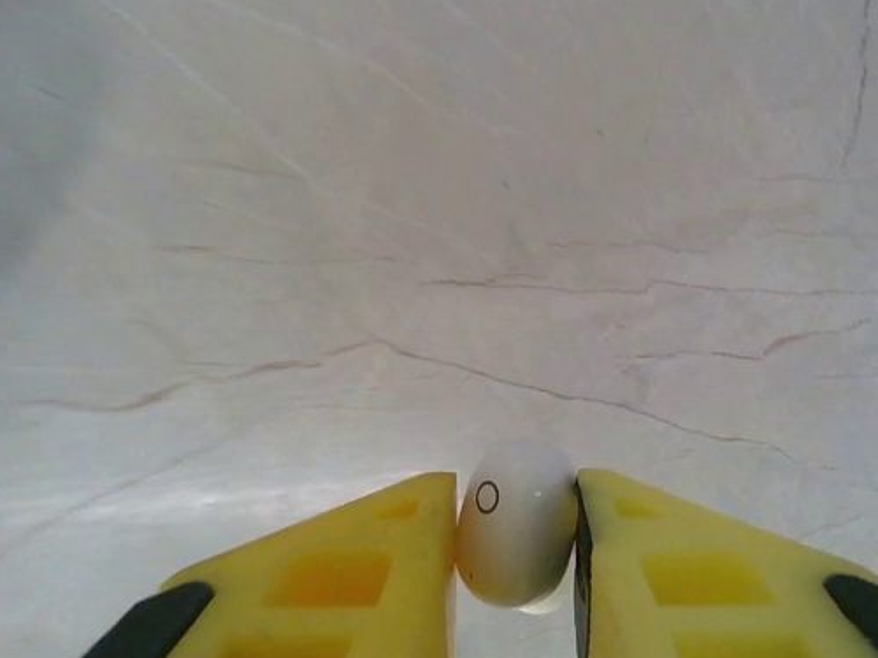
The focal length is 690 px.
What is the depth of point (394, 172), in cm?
14.1
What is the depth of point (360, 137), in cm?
13.8
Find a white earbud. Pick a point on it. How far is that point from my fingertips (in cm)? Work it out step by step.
Where the fingertips would meet: at (515, 508), depth ≈ 9.3 cm
White earbud: at (517, 541), depth ≈ 8.4 cm
Ahead = object depth − fingertip depth = 8.4 − 9.3 = -0.9 cm
Right of the fingertips ≈ 0.0 cm
Down from the fingertips ≈ 0.1 cm
Total distance = √(ahead² + right² + down²) = √((-0.9)² + 0.0² + 0.1²) = 0.9 cm
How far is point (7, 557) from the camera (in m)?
0.139
